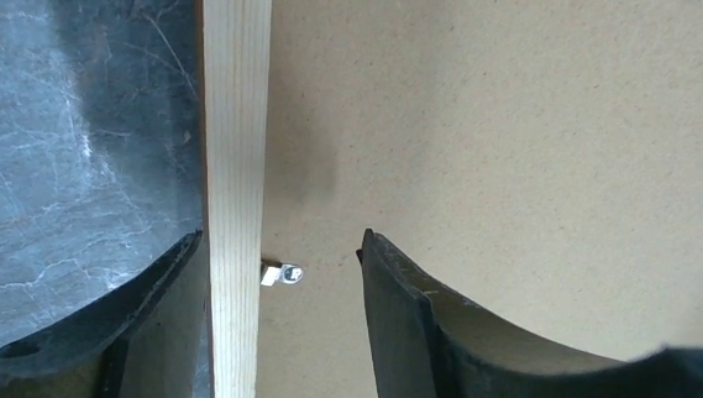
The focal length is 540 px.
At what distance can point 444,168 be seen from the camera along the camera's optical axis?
17.5 cm

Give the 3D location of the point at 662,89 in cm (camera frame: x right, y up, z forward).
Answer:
(10.1, 3.6, 18.4)

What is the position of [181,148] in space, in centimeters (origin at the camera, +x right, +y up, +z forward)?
(-4.9, 1.4, 14.9)

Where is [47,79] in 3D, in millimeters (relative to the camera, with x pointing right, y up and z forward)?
(-76, 30, 125)

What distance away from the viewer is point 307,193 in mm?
163

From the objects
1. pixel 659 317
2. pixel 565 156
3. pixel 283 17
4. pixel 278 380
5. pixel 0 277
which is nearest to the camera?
pixel 283 17

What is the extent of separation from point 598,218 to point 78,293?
19.0 centimetres

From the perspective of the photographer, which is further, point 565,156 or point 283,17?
point 565,156

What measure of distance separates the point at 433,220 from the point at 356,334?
0.06 meters

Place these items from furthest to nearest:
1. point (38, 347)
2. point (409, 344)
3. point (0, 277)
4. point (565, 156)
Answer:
1. point (565, 156)
2. point (0, 277)
3. point (409, 344)
4. point (38, 347)

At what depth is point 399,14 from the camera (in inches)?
5.46

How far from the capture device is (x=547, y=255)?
0.716 feet

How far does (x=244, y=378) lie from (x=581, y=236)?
138 mm

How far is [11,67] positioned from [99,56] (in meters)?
0.02

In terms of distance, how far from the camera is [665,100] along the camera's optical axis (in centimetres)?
18.8

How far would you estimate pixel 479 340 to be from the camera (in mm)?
80

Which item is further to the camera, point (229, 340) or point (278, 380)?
point (278, 380)

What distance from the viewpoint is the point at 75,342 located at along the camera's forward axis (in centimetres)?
7.3

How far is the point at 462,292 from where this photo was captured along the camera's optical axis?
0.21 meters

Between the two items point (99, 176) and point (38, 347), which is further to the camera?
point (99, 176)

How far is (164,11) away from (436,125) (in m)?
0.08

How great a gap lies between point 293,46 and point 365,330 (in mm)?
119

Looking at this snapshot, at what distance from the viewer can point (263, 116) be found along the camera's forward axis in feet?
0.43
